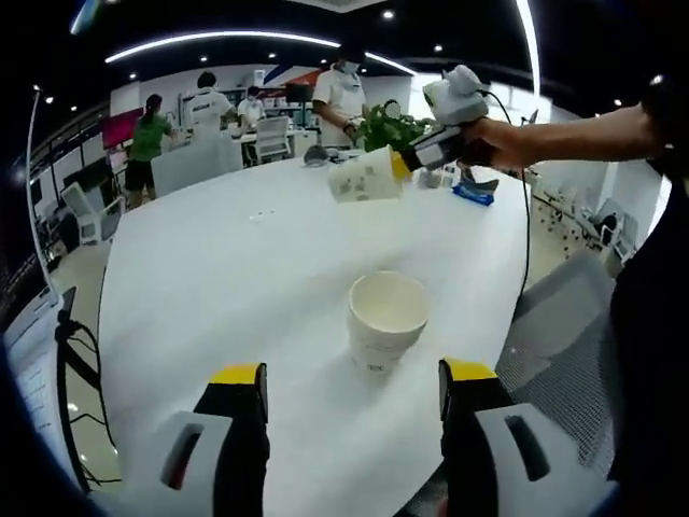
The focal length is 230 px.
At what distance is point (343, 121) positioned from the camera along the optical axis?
140.0cm

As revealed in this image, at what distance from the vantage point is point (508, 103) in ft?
11.164

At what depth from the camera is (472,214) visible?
649 mm

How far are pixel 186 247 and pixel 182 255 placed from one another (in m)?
0.035

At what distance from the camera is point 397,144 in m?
0.756

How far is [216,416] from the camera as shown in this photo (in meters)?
0.054

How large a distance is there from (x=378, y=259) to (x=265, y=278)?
8.22 inches

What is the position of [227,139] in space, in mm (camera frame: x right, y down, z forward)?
(-590, -573, 878)

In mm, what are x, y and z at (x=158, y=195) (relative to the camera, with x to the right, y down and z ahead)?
(-843, -276, 712)

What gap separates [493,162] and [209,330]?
1.564 feet

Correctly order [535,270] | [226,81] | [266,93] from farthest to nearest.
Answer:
1. [266,93]
2. [226,81]
3. [535,270]

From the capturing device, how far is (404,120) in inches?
28.66

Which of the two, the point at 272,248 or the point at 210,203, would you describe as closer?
the point at 272,248

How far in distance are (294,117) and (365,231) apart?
4.093 metres

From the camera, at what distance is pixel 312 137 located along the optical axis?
2979 millimetres

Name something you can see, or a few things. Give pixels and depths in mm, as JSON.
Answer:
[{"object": "standing cup", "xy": [385, 321], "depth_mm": 182}, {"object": "held cup", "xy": [364, 176], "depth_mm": 260}, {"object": "table", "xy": [215, 269], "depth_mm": 377}]

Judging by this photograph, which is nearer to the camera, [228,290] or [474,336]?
[474,336]

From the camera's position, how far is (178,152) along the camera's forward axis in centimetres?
72.4
